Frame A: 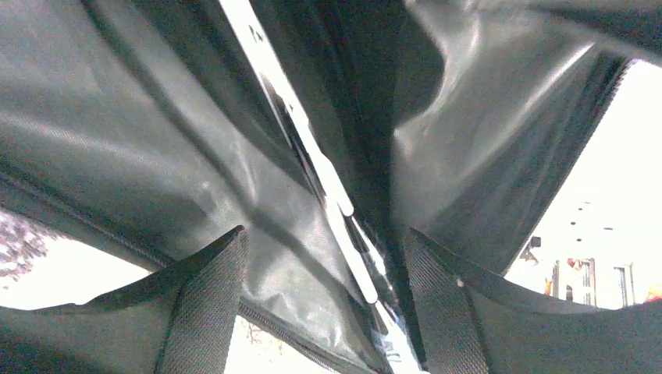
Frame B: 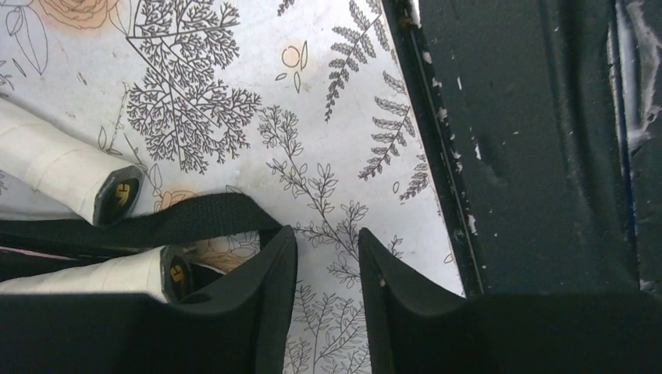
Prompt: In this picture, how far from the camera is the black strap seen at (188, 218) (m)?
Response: 0.154 m

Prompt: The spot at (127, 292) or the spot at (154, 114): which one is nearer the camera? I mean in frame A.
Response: the spot at (127, 292)

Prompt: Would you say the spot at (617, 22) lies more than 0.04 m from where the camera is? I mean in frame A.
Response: yep

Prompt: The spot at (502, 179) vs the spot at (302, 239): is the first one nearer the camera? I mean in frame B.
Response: yep

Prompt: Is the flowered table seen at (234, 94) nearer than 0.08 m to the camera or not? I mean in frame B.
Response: nope

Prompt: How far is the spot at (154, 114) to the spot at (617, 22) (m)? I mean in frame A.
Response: 0.145 m

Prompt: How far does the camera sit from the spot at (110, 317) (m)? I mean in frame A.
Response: 0.055 m

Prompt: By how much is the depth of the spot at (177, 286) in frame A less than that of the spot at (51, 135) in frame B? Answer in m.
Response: 0.056 m

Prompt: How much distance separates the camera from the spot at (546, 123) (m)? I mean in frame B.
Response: 0.127 m

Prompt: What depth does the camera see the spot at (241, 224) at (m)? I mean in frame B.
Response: 0.152 m

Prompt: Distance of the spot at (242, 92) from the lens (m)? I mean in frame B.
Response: 0.137 m

